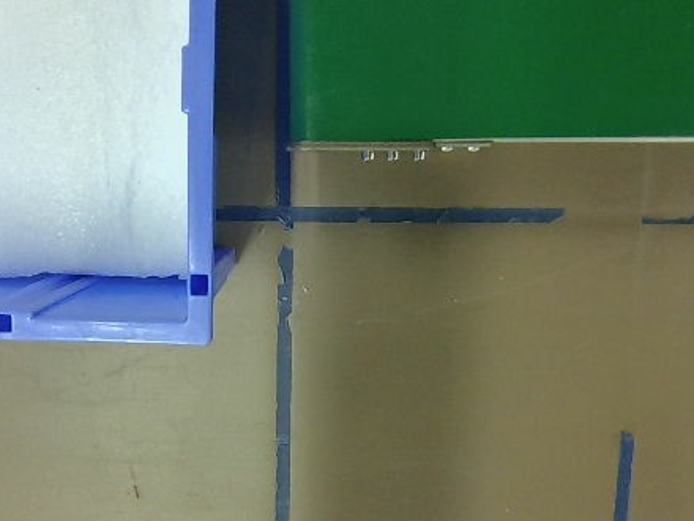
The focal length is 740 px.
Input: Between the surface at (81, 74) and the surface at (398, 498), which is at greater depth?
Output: the surface at (398, 498)
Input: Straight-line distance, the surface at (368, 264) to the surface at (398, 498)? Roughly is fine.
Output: approx. 7 in
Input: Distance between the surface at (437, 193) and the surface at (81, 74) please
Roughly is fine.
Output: approx. 9 in
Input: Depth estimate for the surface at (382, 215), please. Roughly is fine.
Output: approx. 19 in
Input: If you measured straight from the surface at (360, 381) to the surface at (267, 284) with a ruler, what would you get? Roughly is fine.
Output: approx. 4 in
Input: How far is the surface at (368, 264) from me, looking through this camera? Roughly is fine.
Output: approx. 19 in
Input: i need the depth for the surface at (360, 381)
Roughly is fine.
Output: approx. 20 in
